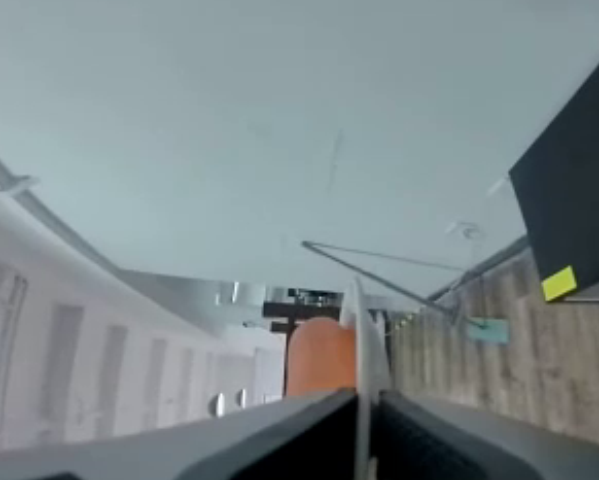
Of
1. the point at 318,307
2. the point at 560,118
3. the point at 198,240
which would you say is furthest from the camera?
the point at 318,307

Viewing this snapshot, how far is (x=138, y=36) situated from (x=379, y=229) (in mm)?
917

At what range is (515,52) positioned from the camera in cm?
41.4

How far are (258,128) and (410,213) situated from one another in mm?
562

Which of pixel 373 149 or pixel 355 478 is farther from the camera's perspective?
pixel 373 149

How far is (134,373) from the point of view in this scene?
467.8cm

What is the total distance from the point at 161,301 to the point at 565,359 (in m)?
2.890

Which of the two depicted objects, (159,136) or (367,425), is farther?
(159,136)

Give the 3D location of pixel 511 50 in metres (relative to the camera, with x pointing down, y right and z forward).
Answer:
(-0.345, 0.361, 0.414)

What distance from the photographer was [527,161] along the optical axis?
0.550 metres

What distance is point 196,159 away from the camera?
863 mm

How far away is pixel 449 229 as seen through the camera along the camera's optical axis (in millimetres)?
1041

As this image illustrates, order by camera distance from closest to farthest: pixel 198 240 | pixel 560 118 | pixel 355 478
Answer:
1. pixel 355 478
2. pixel 560 118
3. pixel 198 240

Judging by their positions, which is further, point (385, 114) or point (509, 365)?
point (509, 365)

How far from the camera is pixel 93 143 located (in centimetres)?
83.4

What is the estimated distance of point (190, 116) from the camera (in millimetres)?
710

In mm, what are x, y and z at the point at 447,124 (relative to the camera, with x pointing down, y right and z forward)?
(-261, 322, 611)

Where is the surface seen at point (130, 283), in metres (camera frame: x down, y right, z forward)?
(0.305, -1.215, 2.184)

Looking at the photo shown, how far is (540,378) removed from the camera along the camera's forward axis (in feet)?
2.960

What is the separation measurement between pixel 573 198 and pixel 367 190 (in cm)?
56.1

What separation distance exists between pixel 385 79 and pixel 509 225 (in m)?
0.778

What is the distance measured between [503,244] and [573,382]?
1.966ft

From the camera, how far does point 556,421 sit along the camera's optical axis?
2.531 ft
